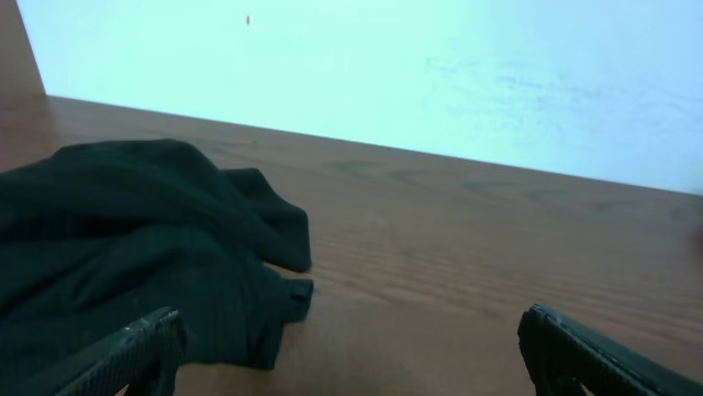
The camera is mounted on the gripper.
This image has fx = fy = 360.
In this picture, how far from the camera is pixel (221, 44), in inches?
21.7 in.
How far from the camera would you say pixel (240, 59) is, in inches?
22.1 in.
Between pixel (575, 228) and pixel (203, 268), what's closest to the camera?
Pixel (203, 268).
How far is pixel (30, 256) from pixel (358, 260), in inches?
10.3 in.
Does pixel (456, 77) fall at a range of less than 40 in from the camera? Reply YES or NO.
YES.
Tell me the distance from the viewpoint to pixel (30, 256). Report lengths in inches.
9.9 in.
